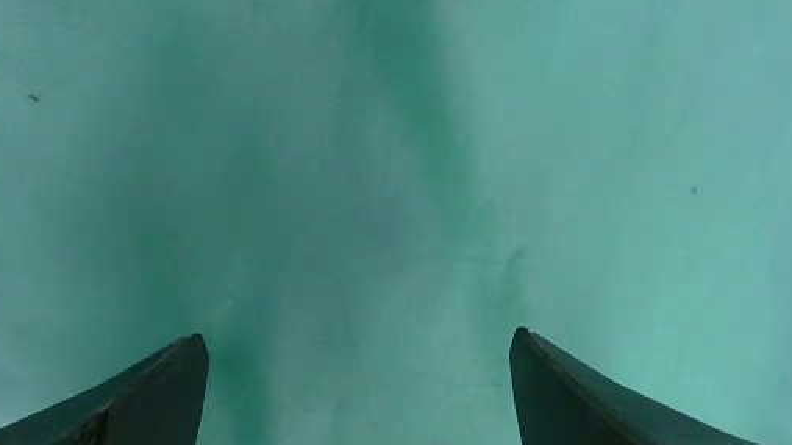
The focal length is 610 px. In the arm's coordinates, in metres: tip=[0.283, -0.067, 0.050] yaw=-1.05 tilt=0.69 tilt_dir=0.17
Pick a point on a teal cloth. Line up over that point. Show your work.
Teal cloth: at (344, 138)
Going straight down, the gripper lands at: (321, 307)
Gap right in the picture ~ 0.007 m
Gap up in the picture ~ 0.050 m
Picture right, in the arm's axes = (cos(yaw), sin(yaw)) = (cos(-1.05), sin(-1.05)) = (0.498, -0.867)
Picture up, in the arm's axes = (-sin(yaw), cos(yaw)) = (0.867, 0.498)
Move = gap right * picture right + gap up * picture up = 0.007 * (0.498, -0.867) + 0.050 * (0.867, 0.498) = (0.047, 0.019) m
Target = tip + move = (0.283, -0.067) + (0.047, 0.019) = (0.330, -0.048) m
Length of the move = sqrt(0.047**2 + 0.019**2) = 0.051 m
Already lined up (within 0.02 m)? 0.051 >= 0.02, so no
